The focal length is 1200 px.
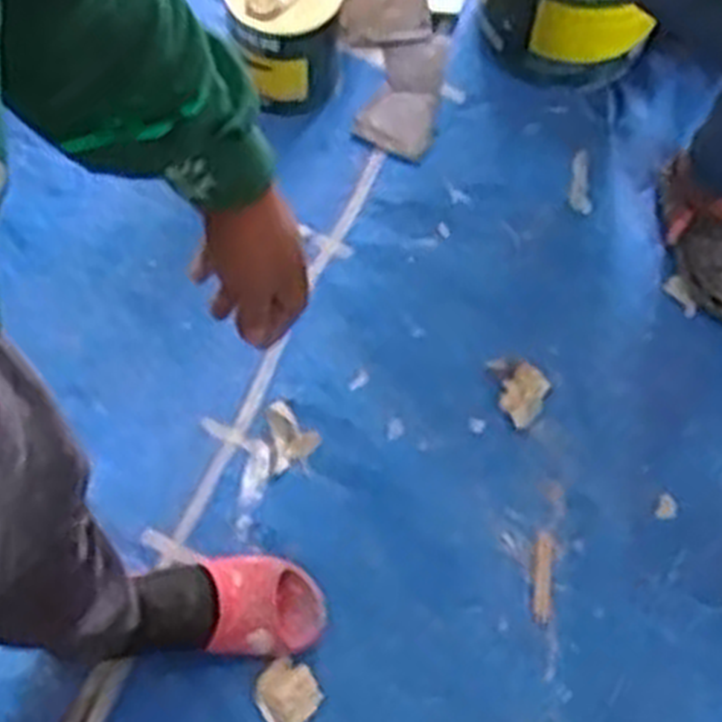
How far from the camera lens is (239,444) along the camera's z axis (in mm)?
1598

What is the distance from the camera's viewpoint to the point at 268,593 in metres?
1.489

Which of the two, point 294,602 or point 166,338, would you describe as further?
point 166,338

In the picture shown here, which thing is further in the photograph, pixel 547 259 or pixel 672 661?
pixel 547 259

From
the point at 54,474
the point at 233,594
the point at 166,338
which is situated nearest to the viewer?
the point at 54,474

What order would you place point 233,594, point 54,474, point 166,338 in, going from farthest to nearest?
point 166,338 → point 233,594 → point 54,474

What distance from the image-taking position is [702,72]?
1.808 m

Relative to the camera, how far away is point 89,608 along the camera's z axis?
1.313 metres

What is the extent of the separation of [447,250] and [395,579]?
0.479m

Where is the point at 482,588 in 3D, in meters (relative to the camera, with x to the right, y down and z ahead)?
(0.152, 0.285, 1.525)

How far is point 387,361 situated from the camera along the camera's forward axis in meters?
1.656

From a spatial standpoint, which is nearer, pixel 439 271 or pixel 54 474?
pixel 54 474

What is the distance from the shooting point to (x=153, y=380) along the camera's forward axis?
1.624 metres

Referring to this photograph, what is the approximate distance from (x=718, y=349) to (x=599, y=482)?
266 mm

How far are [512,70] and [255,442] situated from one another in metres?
0.704

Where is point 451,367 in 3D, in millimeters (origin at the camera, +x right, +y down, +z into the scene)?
(124, 9, 1651)

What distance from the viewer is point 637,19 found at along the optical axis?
5.131 feet

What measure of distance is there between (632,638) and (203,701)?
536 millimetres

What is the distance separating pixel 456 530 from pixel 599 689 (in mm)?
259

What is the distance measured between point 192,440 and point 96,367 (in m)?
0.167

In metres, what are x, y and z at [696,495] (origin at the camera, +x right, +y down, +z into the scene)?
(0.435, 0.174, 1.564)

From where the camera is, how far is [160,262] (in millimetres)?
1674

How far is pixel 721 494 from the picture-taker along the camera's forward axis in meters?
1.557
